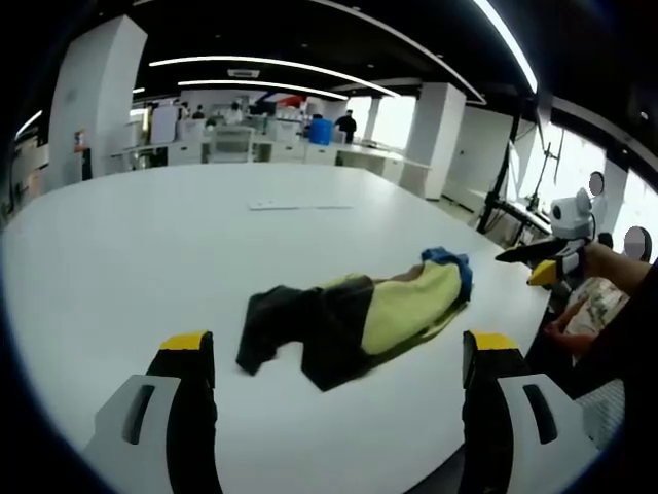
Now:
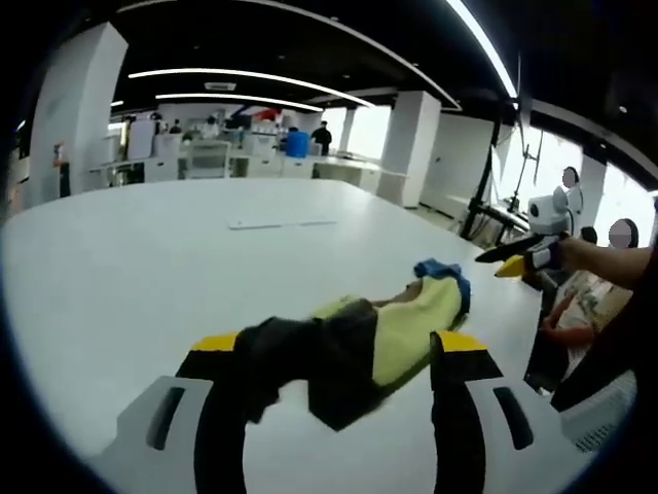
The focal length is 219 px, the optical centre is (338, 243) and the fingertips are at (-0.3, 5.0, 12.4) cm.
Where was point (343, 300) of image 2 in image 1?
[347, 276]
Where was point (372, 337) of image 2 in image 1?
[366, 309]
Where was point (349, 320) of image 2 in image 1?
[345, 292]
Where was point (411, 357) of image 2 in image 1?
[403, 332]
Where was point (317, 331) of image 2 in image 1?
[316, 300]
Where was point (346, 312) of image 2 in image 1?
[345, 285]
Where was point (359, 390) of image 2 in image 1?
[349, 358]
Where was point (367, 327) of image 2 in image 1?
[362, 300]
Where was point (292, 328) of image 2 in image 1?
[294, 296]
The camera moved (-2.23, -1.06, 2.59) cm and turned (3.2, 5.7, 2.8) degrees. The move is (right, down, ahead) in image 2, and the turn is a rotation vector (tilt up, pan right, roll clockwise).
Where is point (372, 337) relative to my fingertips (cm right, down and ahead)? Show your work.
Match in image 1: (366, 309)
Lens distortion: too large to triangulate
Depth by eye ~ 20.7 cm
Right of the camera ~ 3.5 cm
Down from the camera ~ 9.5 cm
From the fingertips = (right, down, depth) - fingertips = (3.5, 9.5, 20.7) - (-0.3, 5.0, 12.4) = (3.8, 4.5, 8.3) cm
Between the fingers? no
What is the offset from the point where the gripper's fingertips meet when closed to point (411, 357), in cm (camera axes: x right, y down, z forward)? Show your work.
Match in image 1: (403, 332)
Lens distortion: too large to triangulate
Depth by eye ~ 20.2 cm
Right of the camera ~ 7.9 cm
Down from the camera ~ 12.2 cm
From the fingertips = (right, down, depth) - fingertips = (7.9, 12.2, 20.2) - (-0.3, 5.0, 12.4) = (8.2, 7.2, 7.8) cm
Between the fingers? no
